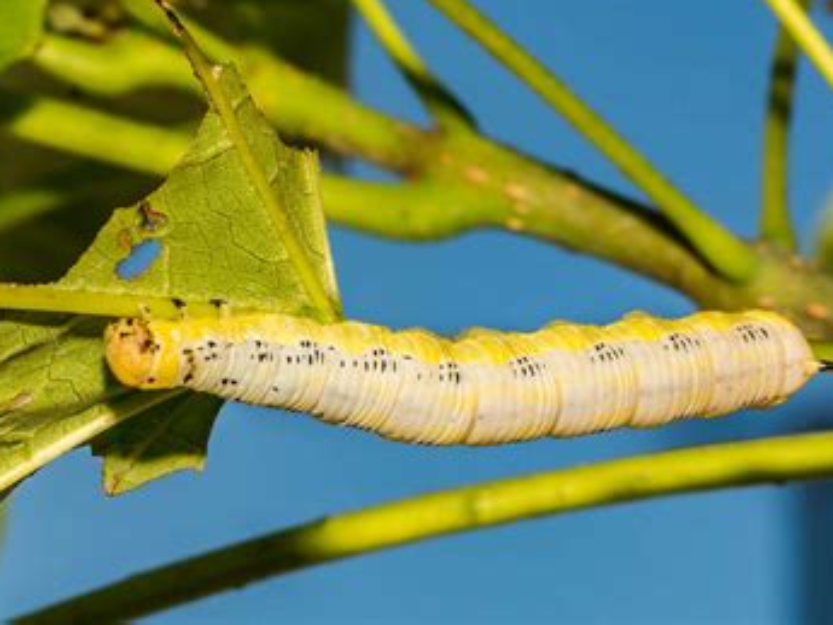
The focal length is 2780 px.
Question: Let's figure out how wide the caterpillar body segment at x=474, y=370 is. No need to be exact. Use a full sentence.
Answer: The width across the caterpillar body segment at x=474, y=370 works out to 8 millimeters.

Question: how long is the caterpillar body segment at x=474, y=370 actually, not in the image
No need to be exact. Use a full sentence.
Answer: The estimate for the length of the caterpillar body segment at x=474, y=370 is 50 millimeters.

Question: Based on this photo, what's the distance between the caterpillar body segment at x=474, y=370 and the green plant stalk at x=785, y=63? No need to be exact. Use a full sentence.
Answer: Going straight from the caterpillar body segment at x=474, y=370 to the green plant stalk at x=785, y=63 covers 78 millimeters.

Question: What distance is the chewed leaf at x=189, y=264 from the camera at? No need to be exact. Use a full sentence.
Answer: The chewed leaf at x=189, y=264 appears at a camera distance of 197 millimeters.

